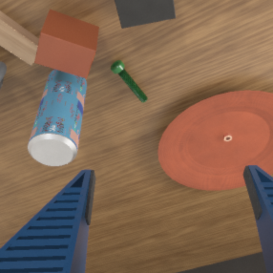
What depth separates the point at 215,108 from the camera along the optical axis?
1.565 feet

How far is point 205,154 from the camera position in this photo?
1.855 feet

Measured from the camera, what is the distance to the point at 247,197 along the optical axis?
678mm

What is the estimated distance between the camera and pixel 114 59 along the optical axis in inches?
16.76

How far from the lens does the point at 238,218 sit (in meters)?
0.738

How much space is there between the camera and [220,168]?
0.594m

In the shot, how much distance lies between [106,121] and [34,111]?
0.356 feet

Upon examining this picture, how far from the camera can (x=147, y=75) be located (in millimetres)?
444

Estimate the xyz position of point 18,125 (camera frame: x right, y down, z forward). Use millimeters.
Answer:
(-184, -17, 508)

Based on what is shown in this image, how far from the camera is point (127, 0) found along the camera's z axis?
33.2 cm

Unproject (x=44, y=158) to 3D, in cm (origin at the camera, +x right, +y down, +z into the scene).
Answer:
(-10.3, 2.4, 36.1)

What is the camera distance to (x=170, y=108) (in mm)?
489

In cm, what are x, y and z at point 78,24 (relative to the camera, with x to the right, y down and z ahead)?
(-6.8, -13.3, 37.6)
